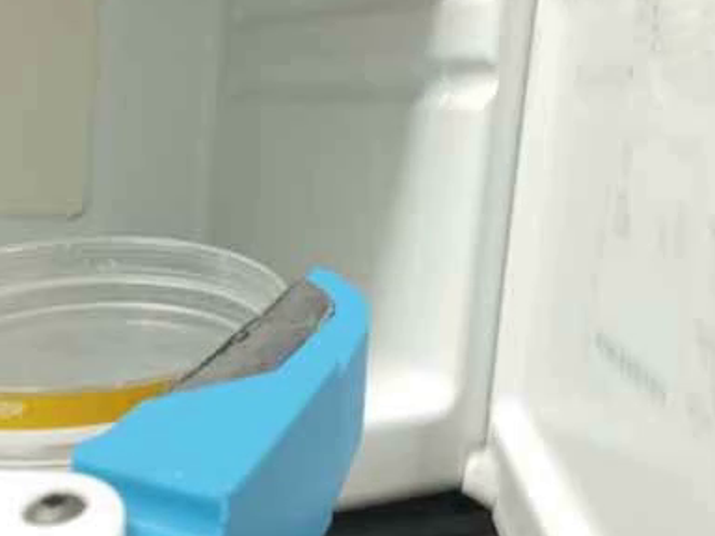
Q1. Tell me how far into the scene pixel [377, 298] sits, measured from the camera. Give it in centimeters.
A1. 39.3 cm.

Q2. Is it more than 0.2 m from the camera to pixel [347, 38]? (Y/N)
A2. Y.

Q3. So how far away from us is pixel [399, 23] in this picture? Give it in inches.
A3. 14.8 in.

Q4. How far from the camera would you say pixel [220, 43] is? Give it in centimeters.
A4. 53.3 cm.

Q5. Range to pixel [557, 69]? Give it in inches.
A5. 12.2 in.

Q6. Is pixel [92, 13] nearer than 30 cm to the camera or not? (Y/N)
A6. N.

